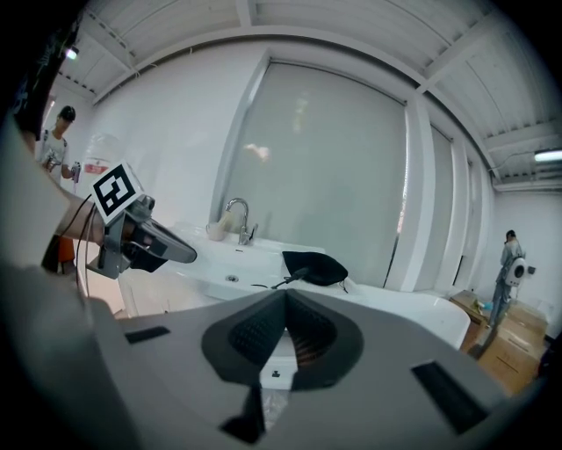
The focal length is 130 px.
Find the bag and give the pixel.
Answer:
(314,266)

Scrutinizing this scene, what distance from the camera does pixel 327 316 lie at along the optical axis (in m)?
0.063

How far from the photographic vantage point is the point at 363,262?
996mm

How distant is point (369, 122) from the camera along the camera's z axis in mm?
914

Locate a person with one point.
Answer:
(509, 255)

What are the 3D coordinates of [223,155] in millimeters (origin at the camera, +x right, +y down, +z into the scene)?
(-397, -449, 779)

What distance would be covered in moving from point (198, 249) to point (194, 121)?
3.019ft

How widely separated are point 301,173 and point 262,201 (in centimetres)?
34.5

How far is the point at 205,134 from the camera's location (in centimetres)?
74.1

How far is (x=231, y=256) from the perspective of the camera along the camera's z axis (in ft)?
2.263

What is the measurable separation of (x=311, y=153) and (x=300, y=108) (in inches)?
16.81

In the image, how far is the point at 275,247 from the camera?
2.612ft

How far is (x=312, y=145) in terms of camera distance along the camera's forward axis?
2.989ft

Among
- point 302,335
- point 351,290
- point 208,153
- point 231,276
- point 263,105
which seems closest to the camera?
point 302,335

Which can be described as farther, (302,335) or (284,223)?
(284,223)

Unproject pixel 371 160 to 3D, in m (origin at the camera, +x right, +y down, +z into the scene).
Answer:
(0.745, -0.528, 0.937)

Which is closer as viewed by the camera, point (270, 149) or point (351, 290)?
point (351, 290)

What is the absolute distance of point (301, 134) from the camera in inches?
35.55

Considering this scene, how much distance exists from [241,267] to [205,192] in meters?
0.526
